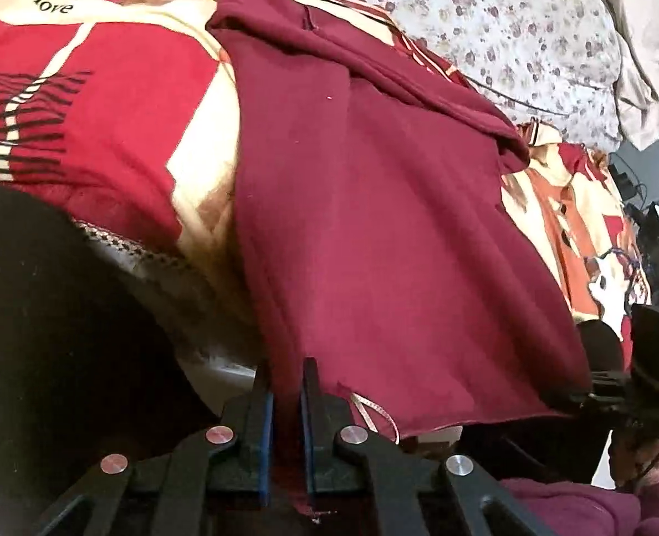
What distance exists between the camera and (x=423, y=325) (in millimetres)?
213

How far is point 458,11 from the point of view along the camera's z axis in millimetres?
485

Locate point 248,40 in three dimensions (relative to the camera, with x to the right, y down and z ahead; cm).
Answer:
(-6.0, -18.7, 22.8)

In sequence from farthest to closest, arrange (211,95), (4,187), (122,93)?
(211,95) → (122,93) → (4,187)

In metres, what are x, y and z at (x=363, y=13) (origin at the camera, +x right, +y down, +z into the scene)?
(0.072, -0.434, 0.464)

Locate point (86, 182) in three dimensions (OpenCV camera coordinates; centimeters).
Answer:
(-12.4, -4.6, 14.1)

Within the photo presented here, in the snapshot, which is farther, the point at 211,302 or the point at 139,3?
the point at 139,3

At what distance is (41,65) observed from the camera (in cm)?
14.3

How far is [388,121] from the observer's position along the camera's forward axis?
0.264 m

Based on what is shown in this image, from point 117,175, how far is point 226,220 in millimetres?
67

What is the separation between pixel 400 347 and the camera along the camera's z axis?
0.197 m

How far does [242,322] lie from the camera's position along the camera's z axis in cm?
19.8

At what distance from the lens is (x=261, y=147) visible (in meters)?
0.191

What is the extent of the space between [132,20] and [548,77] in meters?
0.850

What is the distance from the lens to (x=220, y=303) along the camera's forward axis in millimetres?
192

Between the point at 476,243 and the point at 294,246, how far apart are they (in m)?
0.152

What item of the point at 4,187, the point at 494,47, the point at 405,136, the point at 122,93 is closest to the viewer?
the point at 4,187

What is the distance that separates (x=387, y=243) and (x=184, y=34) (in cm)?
22.2

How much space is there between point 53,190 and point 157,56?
0.403ft

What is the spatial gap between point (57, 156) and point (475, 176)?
0.343 meters

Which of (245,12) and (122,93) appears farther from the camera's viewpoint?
(245,12)

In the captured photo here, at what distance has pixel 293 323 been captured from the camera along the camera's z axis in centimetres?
13.0

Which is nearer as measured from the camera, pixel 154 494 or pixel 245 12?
pixel 154 494
